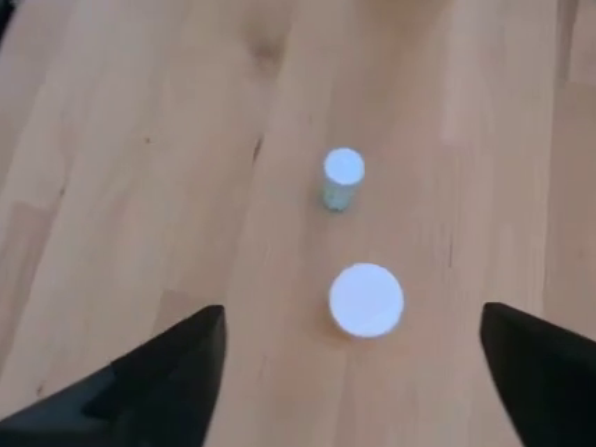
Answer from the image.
> Determine whether the white cap at (365, 291) is narrower than 0.071 metres.
Yes
> Need depth of the small bottle at (343, 165) from the camera. No need to be exact. Tell me briefly.
The range from the camera to the small bottle at (343, 165) is 0.30 metres.
